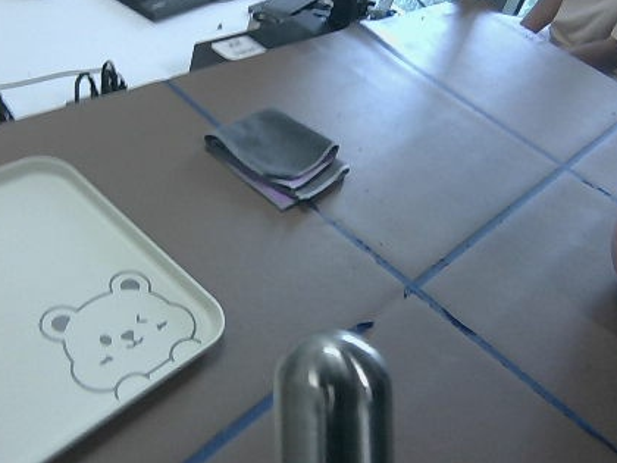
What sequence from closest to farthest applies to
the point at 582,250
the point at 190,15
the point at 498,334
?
the point at 498,334
the point at 582,250
the point at 190,15

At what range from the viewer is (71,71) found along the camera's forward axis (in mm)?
979

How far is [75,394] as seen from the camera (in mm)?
496

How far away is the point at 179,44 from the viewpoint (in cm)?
112.5

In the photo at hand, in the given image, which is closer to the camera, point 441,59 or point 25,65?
point 25,65

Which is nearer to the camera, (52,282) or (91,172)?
(52,282)

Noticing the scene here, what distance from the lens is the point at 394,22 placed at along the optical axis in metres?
1.19

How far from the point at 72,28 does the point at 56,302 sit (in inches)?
26.09

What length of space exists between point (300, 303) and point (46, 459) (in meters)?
0.26

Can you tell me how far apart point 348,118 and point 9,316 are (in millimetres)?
519

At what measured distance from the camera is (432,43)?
3.831 feet

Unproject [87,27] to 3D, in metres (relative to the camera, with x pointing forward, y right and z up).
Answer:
(1.084, -0.357, 0.330)

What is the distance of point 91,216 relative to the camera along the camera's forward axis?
0.63 metres

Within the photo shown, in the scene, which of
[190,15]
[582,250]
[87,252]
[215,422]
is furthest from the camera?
[190,15]

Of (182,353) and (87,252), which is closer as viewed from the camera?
(182,353)

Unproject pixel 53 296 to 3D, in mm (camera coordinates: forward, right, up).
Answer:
(554, -208, -53)

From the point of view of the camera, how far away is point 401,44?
1125 mm

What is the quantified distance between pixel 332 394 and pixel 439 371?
52.0 cm

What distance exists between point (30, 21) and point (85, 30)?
0.08 m

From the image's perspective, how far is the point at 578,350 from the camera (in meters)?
0.69

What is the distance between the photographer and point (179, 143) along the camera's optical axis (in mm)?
758

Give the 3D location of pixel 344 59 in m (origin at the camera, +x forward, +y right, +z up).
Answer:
(1.029, 0.054, 0.260)

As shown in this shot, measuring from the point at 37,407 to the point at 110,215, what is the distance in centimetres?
21.1
